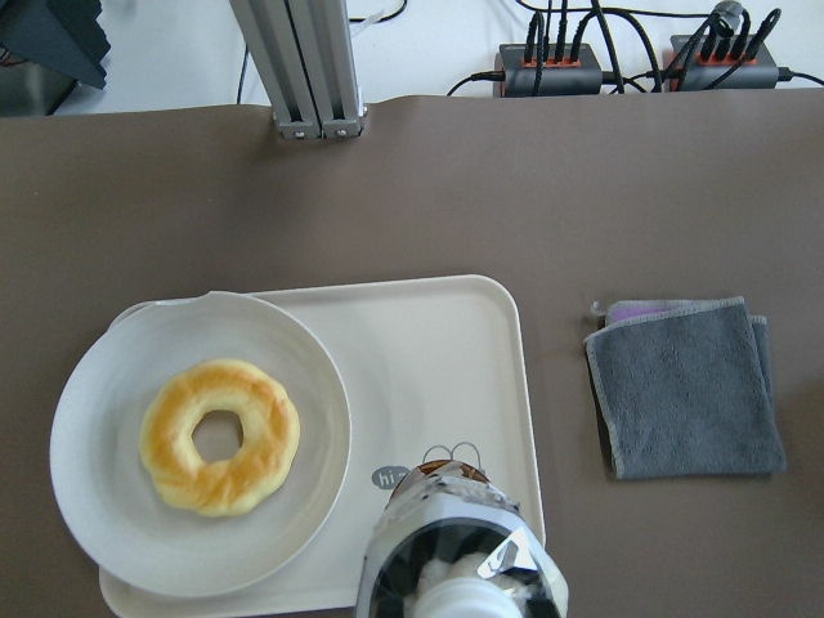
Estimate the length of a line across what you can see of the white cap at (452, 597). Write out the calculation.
True size ≈ 2.2 cm
Edges: (420, 597), (510, 597)
Size in the image = 510 - 420 = 90 px
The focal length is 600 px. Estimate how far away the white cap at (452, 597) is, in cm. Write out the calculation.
Depth = focal length * true size / size in the image = 600 * 2.2 / 90 = 14.7 cm
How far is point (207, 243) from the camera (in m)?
0.46
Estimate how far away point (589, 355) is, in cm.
44.7
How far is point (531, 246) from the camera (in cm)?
46.6
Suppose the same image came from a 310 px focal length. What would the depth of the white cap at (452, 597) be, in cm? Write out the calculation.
Depth = focal length * true size / size in the image = 310 * 2.2 / 90 = 7.6 cm
